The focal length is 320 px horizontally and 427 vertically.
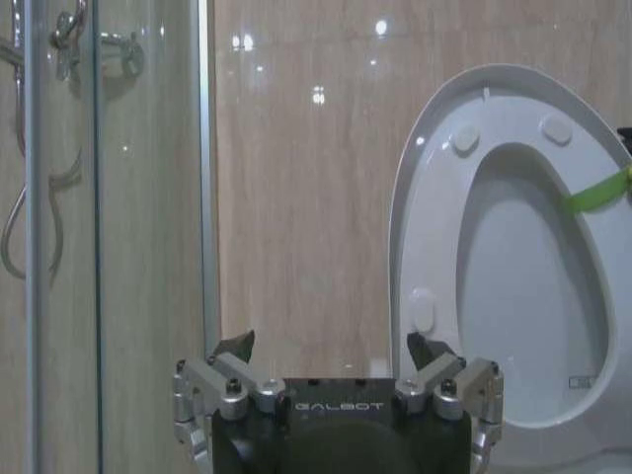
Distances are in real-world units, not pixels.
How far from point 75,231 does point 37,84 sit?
148mm

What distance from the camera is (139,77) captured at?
598 millimetres

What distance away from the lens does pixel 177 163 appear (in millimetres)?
747

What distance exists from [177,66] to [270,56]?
233 millimetres

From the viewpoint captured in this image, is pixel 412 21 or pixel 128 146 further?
pixel 412 21

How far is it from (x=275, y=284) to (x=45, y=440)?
0.493 meters

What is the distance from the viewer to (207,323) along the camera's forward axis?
2.687ft

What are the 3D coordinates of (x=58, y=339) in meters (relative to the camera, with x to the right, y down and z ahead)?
(-0.352, 0.096, 0.438)

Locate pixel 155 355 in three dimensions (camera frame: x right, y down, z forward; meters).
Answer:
(-0.325, 0.166, 0.646)

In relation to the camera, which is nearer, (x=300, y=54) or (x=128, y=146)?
(x=128, y=146)

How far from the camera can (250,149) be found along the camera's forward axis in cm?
84.9

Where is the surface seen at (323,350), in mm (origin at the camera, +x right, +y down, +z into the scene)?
(15, 201, 821)

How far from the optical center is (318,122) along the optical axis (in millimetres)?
835

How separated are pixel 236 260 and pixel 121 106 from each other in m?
0.385

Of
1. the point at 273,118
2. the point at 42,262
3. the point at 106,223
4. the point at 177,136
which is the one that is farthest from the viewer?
the point at 273,118

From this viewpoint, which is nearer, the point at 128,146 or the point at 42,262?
the point at 42,262

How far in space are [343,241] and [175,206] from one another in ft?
1.327

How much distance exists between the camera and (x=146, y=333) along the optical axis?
611mm

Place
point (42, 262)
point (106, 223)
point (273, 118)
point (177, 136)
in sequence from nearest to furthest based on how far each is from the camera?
point (42, 262)
point (106, 223)
point (177, 136)
point (273, 118)

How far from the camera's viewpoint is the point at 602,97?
2.596 ft

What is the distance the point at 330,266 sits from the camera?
82.7 centimetres

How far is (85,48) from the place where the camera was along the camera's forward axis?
465 mm

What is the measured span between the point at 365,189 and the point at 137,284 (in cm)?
53.5
